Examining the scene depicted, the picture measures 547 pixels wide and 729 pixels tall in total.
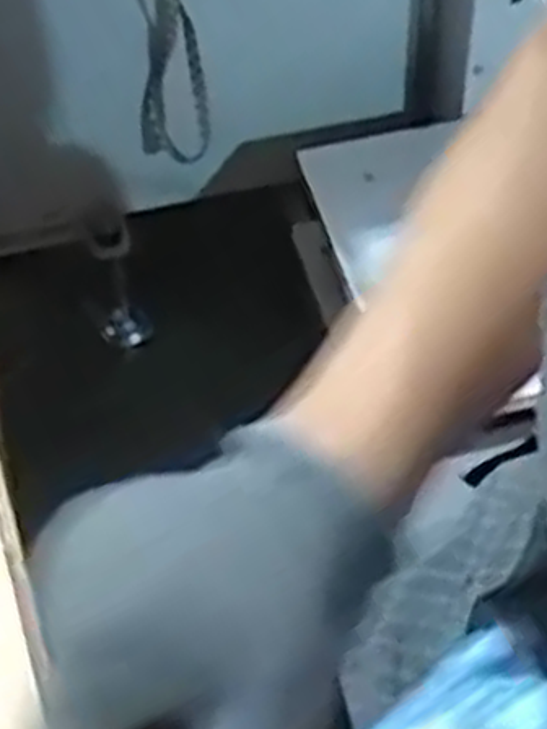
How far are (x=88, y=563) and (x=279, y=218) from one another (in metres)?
0.966

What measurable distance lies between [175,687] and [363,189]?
80.7 centimetres

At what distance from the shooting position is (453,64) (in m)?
1.056

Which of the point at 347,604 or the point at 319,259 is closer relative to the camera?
the point at 347,604

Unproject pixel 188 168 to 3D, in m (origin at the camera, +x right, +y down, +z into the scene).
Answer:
(-0.082, -0.188, 1.127)

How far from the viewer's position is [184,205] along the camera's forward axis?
3.948ft

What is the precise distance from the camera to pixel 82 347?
122.2 centimetres

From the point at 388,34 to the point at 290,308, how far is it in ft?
1.094

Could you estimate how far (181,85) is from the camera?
1.035m

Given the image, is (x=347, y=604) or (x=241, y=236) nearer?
(x=347, y=604)

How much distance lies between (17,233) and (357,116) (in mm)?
350

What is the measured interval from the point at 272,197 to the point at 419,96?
19.7 cm

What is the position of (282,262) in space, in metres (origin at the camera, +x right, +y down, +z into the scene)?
(0.010, -0.111, 1.281)

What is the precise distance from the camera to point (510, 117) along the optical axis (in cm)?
38.8

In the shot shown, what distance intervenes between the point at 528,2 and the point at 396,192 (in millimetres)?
201

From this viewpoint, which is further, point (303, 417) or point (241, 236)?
point (241, 236)

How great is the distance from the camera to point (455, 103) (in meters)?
1.076

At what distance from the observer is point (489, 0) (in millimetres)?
990

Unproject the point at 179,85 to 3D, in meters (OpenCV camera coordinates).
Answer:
(-0.083, -0.247, 1.036)

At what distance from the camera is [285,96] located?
107.8cm

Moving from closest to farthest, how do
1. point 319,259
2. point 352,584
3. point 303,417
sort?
point 352,584, point 303,417, point 319,259

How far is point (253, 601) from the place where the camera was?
31.1 cm

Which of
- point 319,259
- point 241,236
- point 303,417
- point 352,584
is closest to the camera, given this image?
point 352,584
